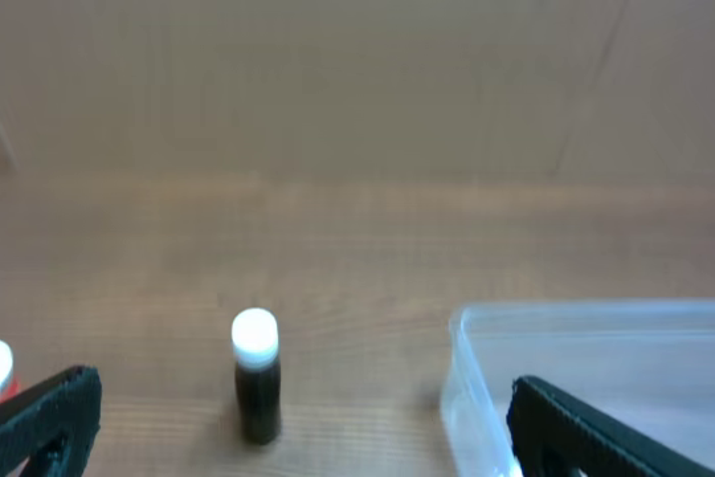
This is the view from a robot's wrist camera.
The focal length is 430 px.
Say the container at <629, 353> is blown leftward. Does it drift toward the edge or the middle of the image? the middle
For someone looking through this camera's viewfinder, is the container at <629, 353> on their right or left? right
